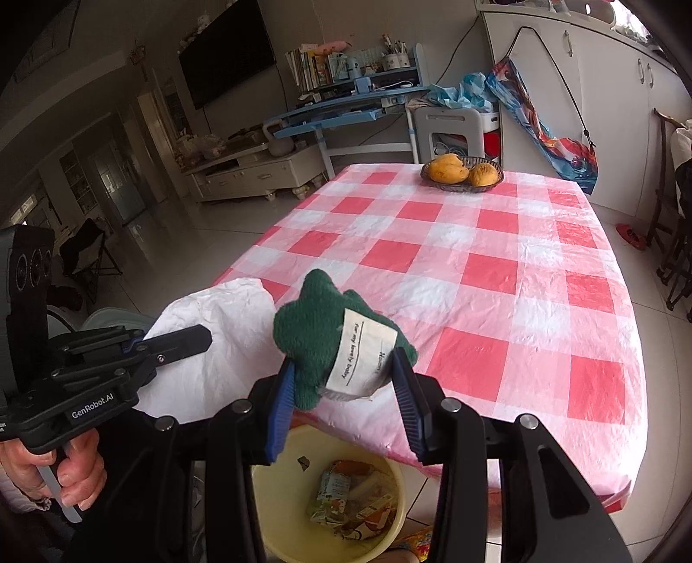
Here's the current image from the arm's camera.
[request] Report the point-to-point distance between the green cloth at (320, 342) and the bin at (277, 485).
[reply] 37.3 centimeters
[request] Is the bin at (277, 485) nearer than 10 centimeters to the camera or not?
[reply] No
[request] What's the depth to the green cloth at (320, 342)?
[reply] I'd say 10.2 centimeters.
